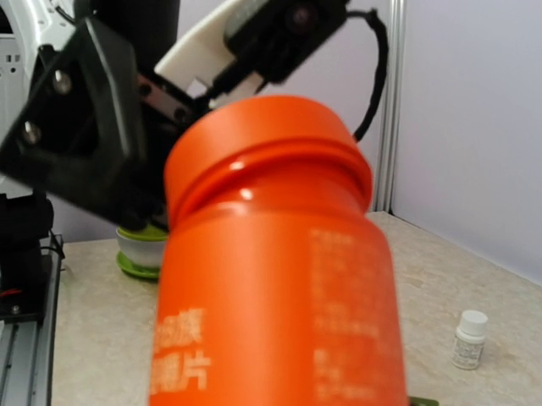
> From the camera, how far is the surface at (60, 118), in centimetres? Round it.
Approximately 14 cm.
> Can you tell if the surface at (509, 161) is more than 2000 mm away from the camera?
No.
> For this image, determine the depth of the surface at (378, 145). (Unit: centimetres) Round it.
Approximately 103 cm.
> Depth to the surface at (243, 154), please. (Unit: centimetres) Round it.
Approximately 8 cm.
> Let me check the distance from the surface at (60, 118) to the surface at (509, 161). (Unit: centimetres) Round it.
Approximately 77 cm.
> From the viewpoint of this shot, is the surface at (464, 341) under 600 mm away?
Yes.
